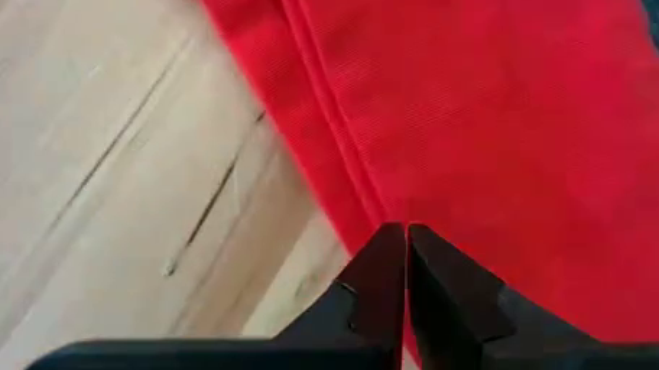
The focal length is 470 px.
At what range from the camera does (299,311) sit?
0.129 m

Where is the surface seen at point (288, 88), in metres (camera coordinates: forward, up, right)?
(0.120, 0.025, -0.010)

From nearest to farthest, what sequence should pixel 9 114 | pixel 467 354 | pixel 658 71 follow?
pixel 467 354, pixel 9 114, pixel 658 71

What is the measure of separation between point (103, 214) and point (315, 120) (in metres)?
0.056

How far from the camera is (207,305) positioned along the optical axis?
12.4cm

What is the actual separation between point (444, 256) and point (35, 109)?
99 millimetres

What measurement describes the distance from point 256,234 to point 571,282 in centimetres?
9.5

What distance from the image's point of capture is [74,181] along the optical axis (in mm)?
116

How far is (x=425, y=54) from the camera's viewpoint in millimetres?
124

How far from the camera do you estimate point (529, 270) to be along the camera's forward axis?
0.443 feet

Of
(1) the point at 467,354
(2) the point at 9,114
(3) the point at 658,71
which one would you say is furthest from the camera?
(3) the point at 658,71

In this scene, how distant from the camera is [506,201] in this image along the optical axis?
0.431 ft

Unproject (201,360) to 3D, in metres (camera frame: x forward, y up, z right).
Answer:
(0.035, -0.013, -0.009)

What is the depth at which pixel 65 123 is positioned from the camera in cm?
11.4

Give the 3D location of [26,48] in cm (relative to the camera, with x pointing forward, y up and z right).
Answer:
(11.2, 3.2, -7.0)

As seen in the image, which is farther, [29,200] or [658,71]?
[658,71]

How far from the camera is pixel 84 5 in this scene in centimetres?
11.4

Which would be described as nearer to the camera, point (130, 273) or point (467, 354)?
point (467, 354)

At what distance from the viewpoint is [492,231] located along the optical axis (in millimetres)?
131

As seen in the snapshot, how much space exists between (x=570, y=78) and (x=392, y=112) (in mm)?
58

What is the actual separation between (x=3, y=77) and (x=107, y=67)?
0.022 meters

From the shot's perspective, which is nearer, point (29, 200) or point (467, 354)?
point (467, 354)

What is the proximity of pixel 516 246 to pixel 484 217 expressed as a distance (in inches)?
0.55
